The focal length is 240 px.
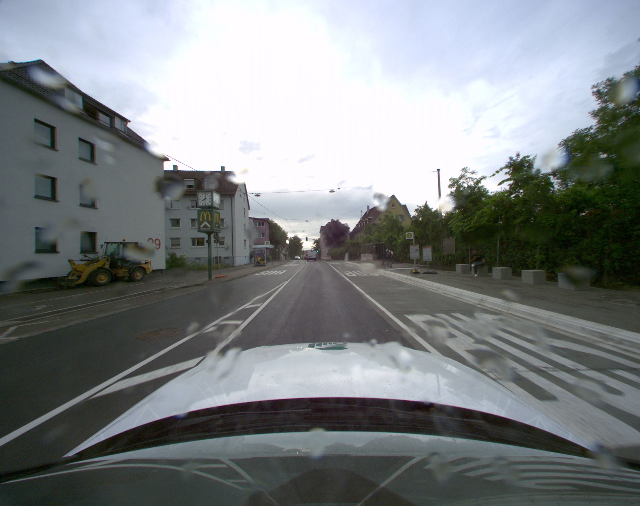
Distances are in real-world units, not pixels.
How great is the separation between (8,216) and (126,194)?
21.4ft

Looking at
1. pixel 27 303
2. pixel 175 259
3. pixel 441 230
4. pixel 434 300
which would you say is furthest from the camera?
pixel 175 259

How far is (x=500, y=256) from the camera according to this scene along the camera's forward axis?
509 inches

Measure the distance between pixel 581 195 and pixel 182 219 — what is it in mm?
37707

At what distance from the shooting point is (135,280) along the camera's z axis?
609 inches

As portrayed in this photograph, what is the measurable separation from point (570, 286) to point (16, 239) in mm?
23288

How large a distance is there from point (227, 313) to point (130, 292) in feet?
28.2

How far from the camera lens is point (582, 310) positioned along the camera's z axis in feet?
17.5

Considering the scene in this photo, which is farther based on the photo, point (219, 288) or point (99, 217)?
point (99, 217)

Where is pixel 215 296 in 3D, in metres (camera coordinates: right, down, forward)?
(-4.23, 1.72, 9.34)

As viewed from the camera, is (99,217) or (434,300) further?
(99,217)

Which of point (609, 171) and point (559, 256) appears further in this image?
point (559, 256)

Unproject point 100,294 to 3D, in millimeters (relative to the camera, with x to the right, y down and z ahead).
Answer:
(-10417, 1971, 11140)

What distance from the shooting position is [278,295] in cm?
910

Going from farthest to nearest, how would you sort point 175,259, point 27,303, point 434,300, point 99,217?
point 175,259 → point 99,217 → point 27,303 → point 434,300

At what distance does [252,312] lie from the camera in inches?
263

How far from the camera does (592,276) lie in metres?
8.45

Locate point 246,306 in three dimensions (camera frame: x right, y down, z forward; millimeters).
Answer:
(-2340, 1630, 7193)

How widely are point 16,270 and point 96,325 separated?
11.1 metres

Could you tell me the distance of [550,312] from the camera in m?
5.20

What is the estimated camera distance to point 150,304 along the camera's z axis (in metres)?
8.32

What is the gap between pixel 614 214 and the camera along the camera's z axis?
7775mm

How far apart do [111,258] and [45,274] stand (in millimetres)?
2746
